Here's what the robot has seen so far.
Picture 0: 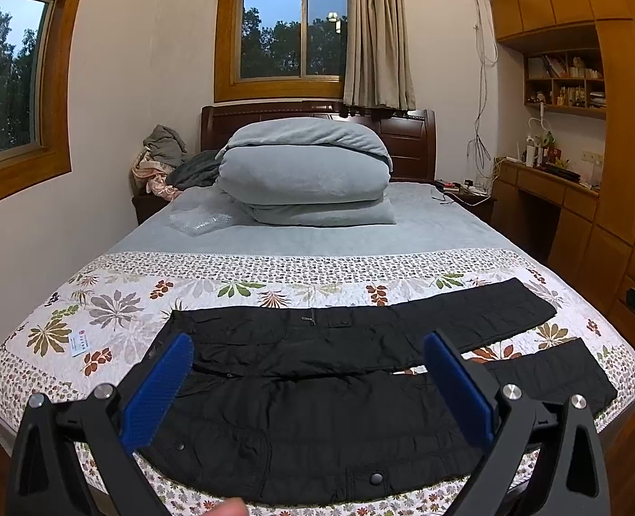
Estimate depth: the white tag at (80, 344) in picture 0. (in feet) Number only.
1.4

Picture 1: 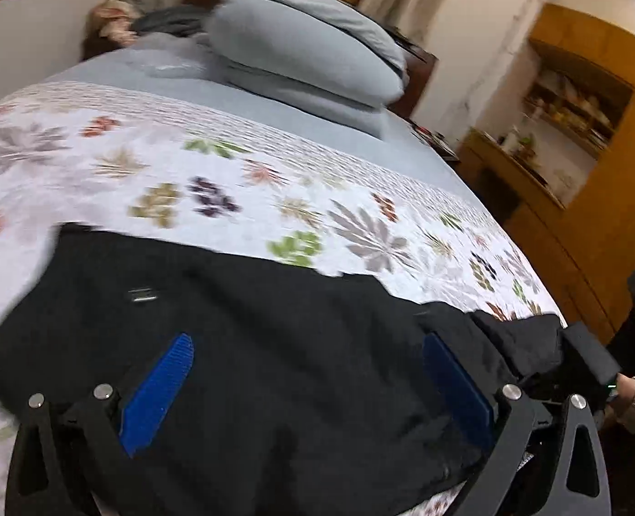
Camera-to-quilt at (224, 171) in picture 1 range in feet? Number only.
1.3

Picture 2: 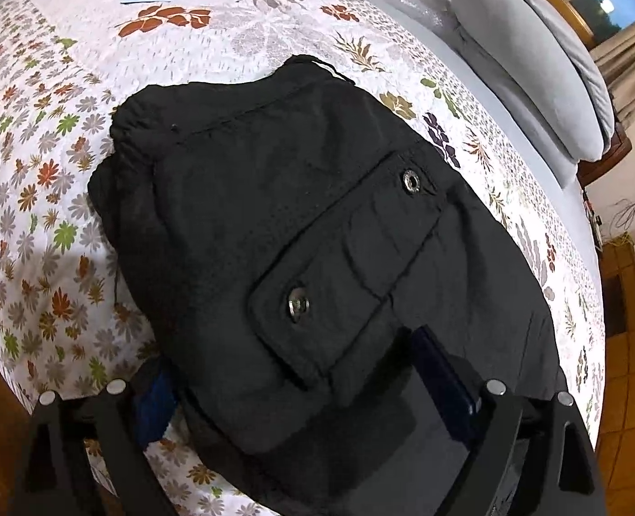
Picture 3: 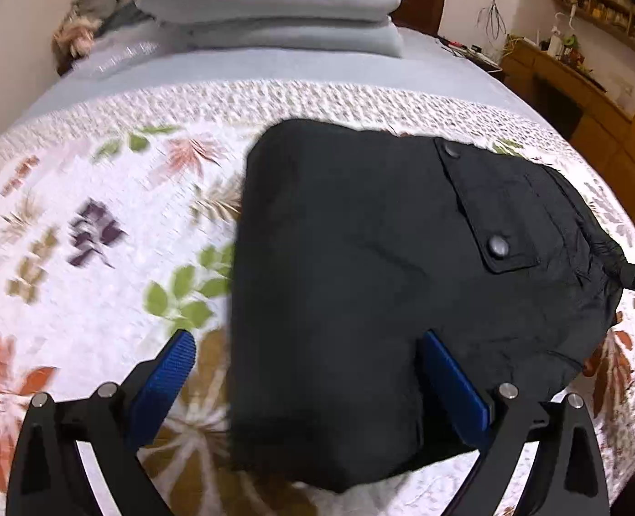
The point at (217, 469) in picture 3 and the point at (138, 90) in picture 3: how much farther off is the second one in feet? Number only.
0.9

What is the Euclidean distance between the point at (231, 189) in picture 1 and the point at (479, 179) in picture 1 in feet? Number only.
7.7

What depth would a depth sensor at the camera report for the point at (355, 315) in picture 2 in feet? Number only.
0.4

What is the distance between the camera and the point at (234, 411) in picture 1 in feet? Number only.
0.5

